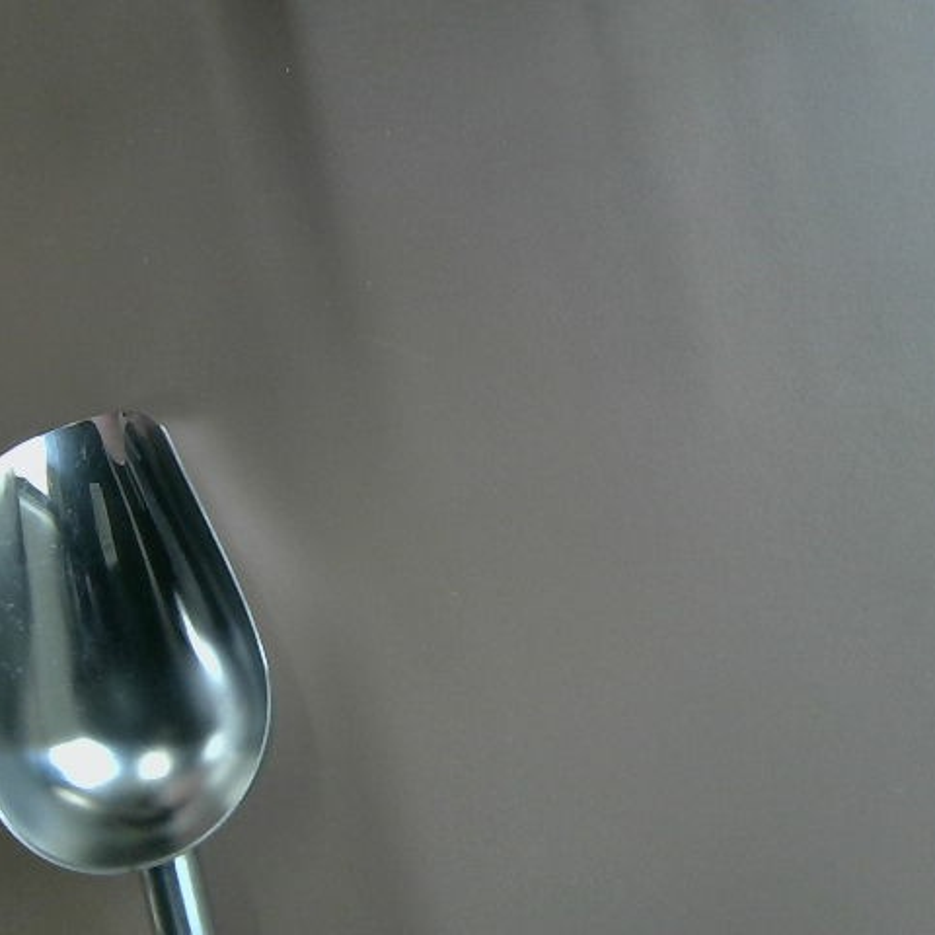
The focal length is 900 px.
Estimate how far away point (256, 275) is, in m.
0.320
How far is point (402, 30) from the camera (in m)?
0.318
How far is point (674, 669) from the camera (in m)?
0.322
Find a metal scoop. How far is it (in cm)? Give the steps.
Position in the image: (106, 663)
Edge pixels: (113, 414), (122, 871)
Size in the image = sqrt((122 - 113)^2 + (871 - 414)^2) = 457 px
Actual size ≈ 14.8 cm
Depth = focal length * actual size / size in the image = 900 * 14.8 / 457 = 29.1 cm
